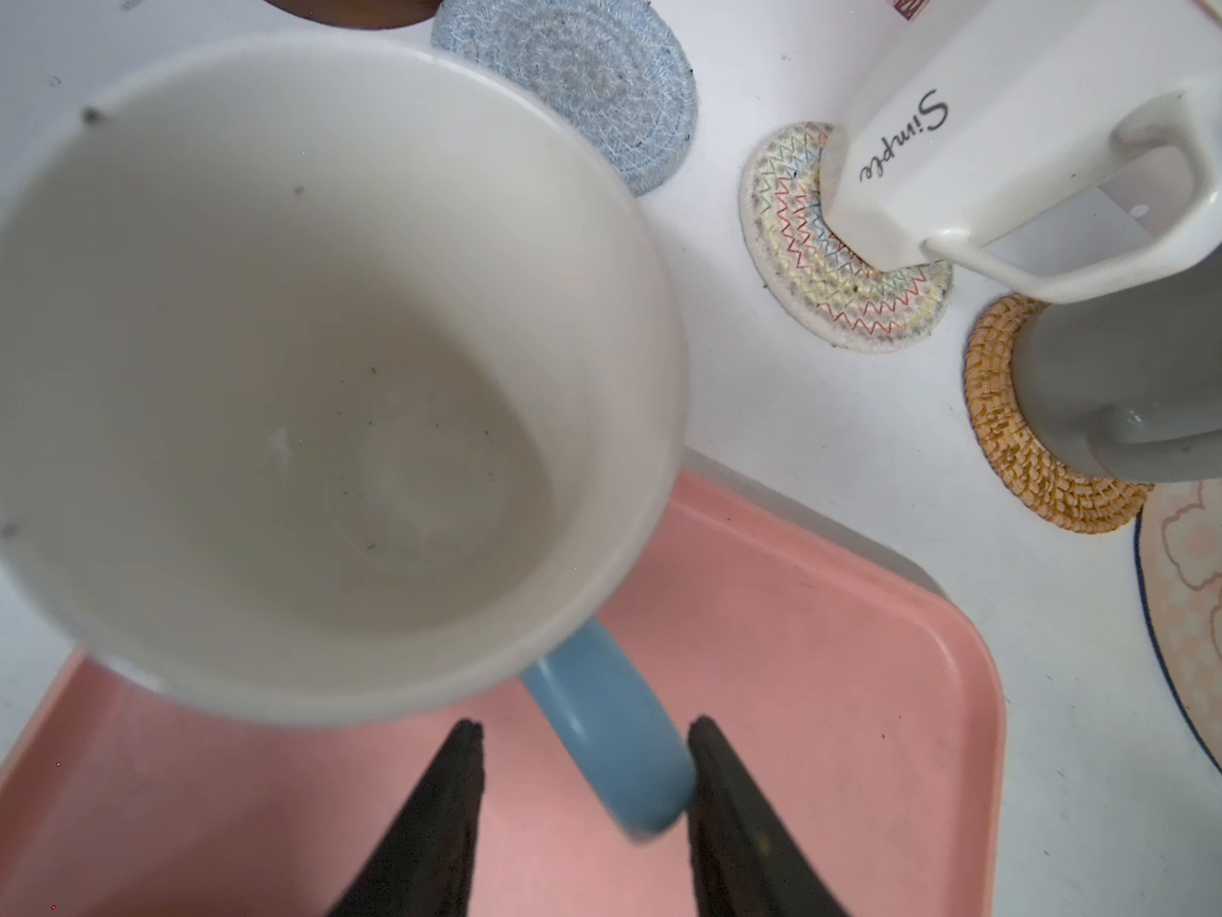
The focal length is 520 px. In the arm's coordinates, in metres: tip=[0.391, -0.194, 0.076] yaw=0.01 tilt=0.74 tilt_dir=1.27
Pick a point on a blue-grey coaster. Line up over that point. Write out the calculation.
Blue-grey coaster: pixel (596, 55)
Spot straight below the gripper: (576, 746)
Offset right in the picture ≈ 0.028 m
Offset up in the picture ≈ 0.223 m
Picture right, in the arm's axes = (cos(yaw), sin(yaw)) = (cos(0.01), sin(0.01)) = (1.000, 0.010)
Picture up, in the arm's axes = (-sin(yaw), cos(yaw)) = (-0.010, 1.000)
Move = offset right × picture right + offset up × picture up = 0.028 × (1.000, 0.010) + 0.223 × (-0.010, 1.000) = (0.026, 0.223) m
Target = tip + move = (0.391, -0.194) + (0.026, 0.223) = (0.417, 0.029) m
Distance to move = √(0.026² + 0.223²) = 0.225 m
Lined up to begin with (within 0.02 m)? 0.225 ≥ 0.02, so no
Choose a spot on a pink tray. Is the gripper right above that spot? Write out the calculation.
Pink tray: pixel (149, 807)
Spot straight below the gripper: (576, 746)
Offset right in the picture ≈ -0.091 m
Offset up in the picture ≈ -0.023 m
Picture right, in the arm's axes = (cos(yaw), sin(yaw)) = (cos(0.01), sin(0.01)) = (1.000, 0.010)
Picture up, in the arm's axes = (-sin(yaw), cos(yaw)) = (-0.010, 1.000)
Move = offset right × picture right + offset up × picture up = -0.091 × (1.000, 0.010) + (-0.023) × (-0.010, 1.000) = (-0.091, -0.024) m
Target = tip + move = (0.391, -0.194) + (-0.091, -0.024) = (0.300, -0.218) m
Distance to move = √((-0.091)² + (-0.024)²) = 0.094 m
Lined up (within 0.02 m)? 0.094 ≥ 0.02, so no
